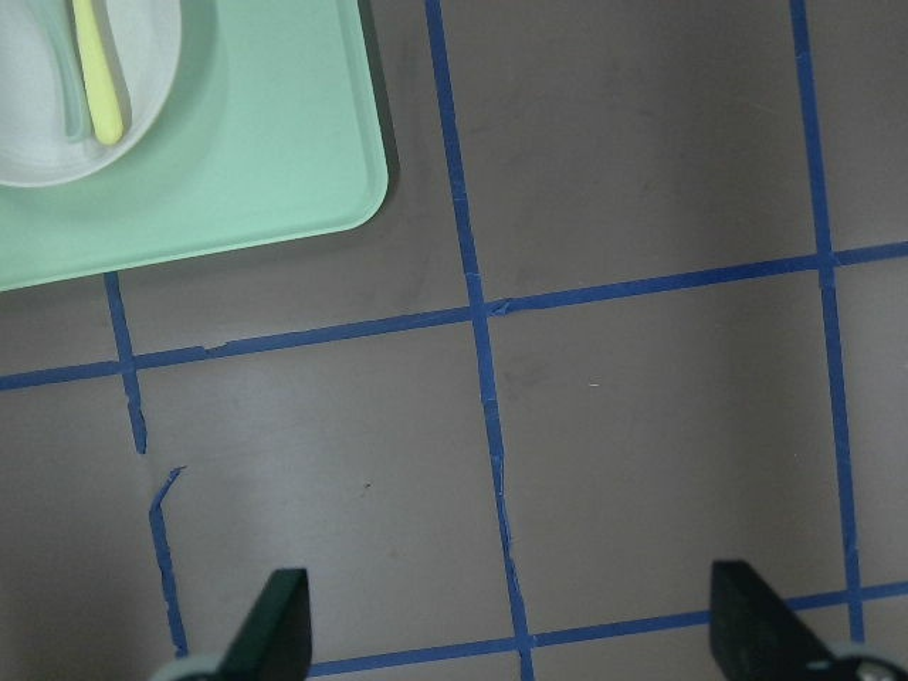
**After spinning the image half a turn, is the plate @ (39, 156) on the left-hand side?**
No.

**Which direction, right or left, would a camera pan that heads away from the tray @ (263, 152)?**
Right.

